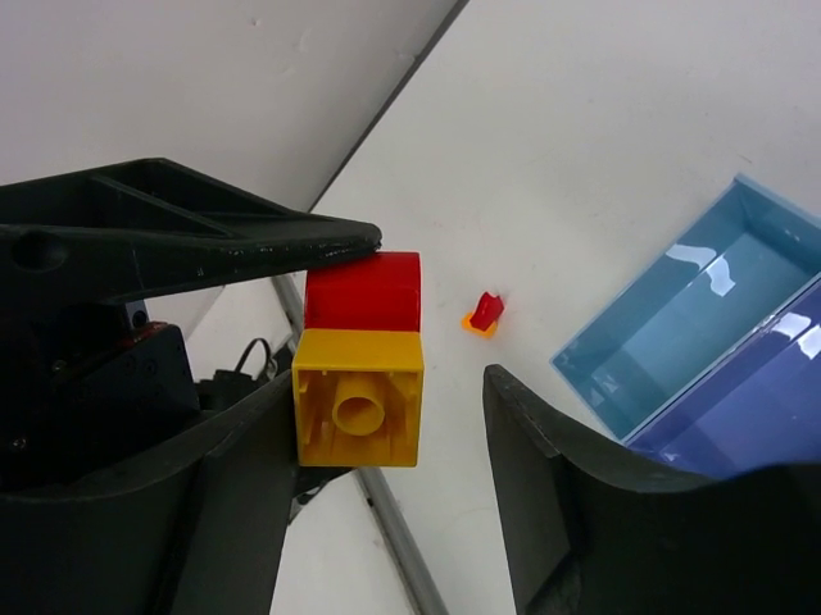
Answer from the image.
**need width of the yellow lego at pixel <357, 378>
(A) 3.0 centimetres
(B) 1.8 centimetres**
A

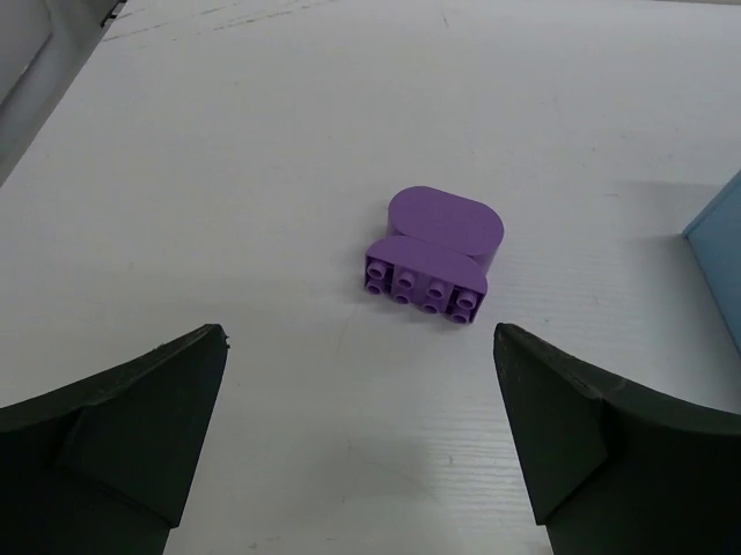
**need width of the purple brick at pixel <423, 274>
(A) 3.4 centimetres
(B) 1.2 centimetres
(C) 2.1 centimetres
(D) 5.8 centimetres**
A

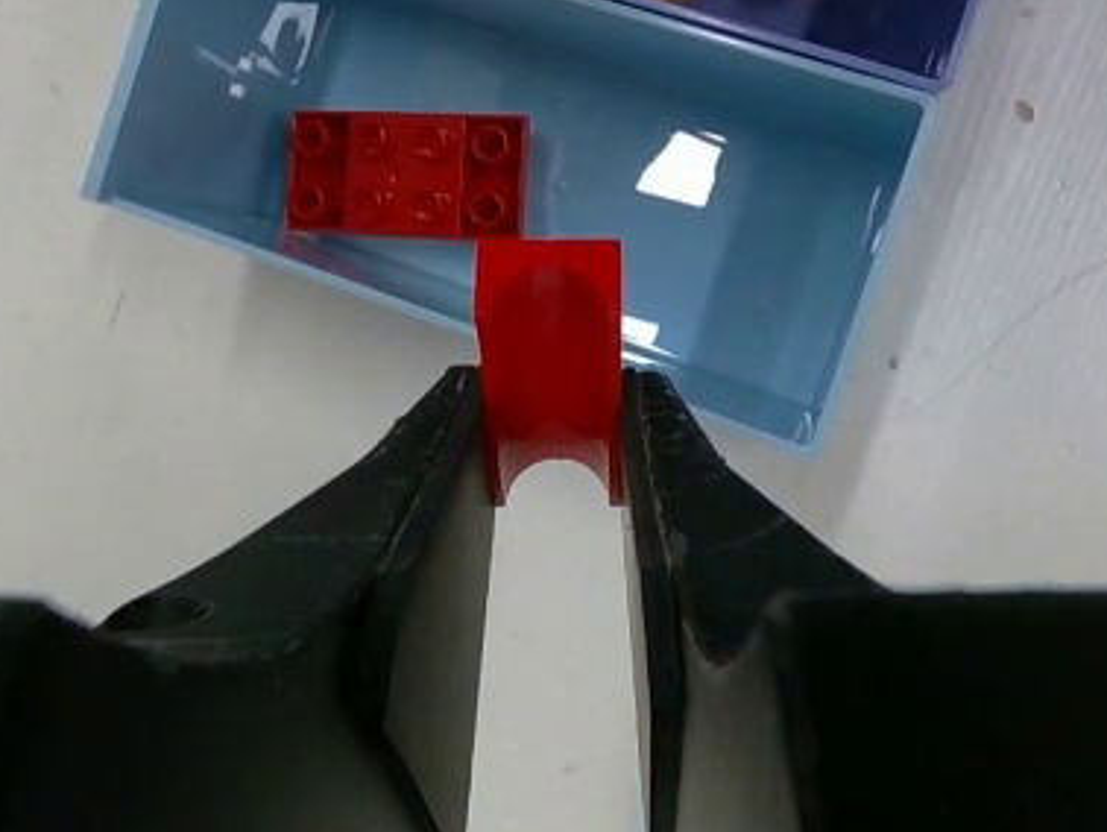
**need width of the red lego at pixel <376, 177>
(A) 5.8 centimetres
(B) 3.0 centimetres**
B

